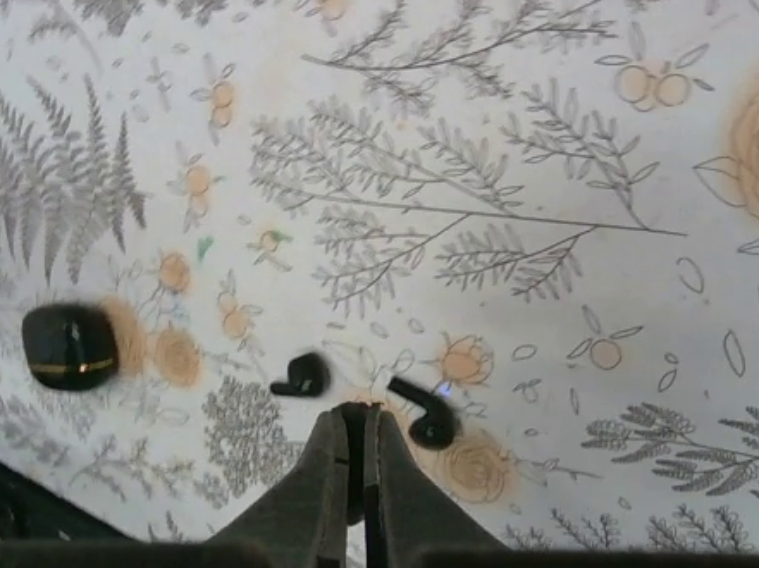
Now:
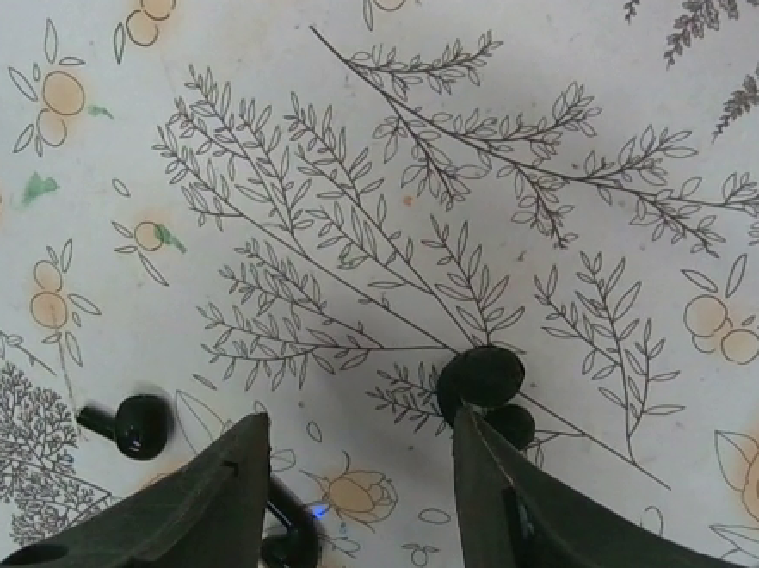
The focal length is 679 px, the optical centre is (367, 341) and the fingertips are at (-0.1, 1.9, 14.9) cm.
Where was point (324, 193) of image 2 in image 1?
[352, 152]
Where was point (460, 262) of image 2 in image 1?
[451, 147]
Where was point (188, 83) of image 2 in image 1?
[255, 132]
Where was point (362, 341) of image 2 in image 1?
[416, 240]
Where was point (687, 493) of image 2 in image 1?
[702, 231]
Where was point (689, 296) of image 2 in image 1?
[613, 77]
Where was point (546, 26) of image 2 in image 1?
out of view
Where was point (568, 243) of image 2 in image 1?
[511, 91]
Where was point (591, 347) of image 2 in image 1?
[565, 155]
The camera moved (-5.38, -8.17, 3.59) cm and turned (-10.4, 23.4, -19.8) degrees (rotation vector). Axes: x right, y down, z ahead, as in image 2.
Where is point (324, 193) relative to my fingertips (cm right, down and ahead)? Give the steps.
Same point in image 1: (352, 152)
Lens distortion: small
With the camera's turn undone = (352, 152) rotated by (10.4, -23.4, 19.8) degrees = (152, -55)
Shift in y = -55 - 193 = -248 px
Pixels from centre = -55 - 341 = -396 px
Depth = (focal length * move down - pixels from centre * move ahead) / shift = (679 * (-8.17) - (-396) * 3.59) / (-248) = (-5547.43 - (-1421.64)) / (-248) = -4125.79 / (-248) = 16.6 cm
Right of the camera = (x - centre x) * depth / focal length = (324 - 367) * 16.6 / 679 = -1.1 cm
Down from the camera = (y - centre y) * depth / focal length = (193 - 341) * 16.6 / 679 = -3.6 cm
From the fingertips = (right, down, depth) - fingertips = (-1.1, -3.6, 16.6) - (-0.1, 1.9, 14.9) = (-1.0, -5.5, 1.7) cm
Between the fingers? no
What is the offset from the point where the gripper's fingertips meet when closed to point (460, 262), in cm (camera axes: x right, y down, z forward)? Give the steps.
Same point in image 1: (451, 147)
Lens distortion: small
With the camera's turn undone = (451, 147) rotated by (10.4, -23.4, 19.8) degrees = (260, -3)
Shift in y = -3 - 262 = -265 px
Pixels from centre = -3 - 341 = -344 px
Depth = (focal length * move down - pixels from centre * move ahead) / shift = (679 * (-8.17) - (-344) * 3.59) / (-265) = (-5547.43 - (-1234.96)) / (-265) = -4312.47 / (-265) = 16.3 cm
Right of the camera = (x - centre x) * depth / focal length = (460 - 367) * 16.3 / 679 = 2.2 cm
Down from the camera = (y - centre y) * depth / focal length = (262 - 341) * 16.3 / 679 = -1.9 cm
From the fingertips = (right, down, depth) - fingertips = (2.2, -1.9, 16.3) - (-0.1, 1.9, 14.9) = (2.3, -3.8, 1.4) cm
Between the fingers? no
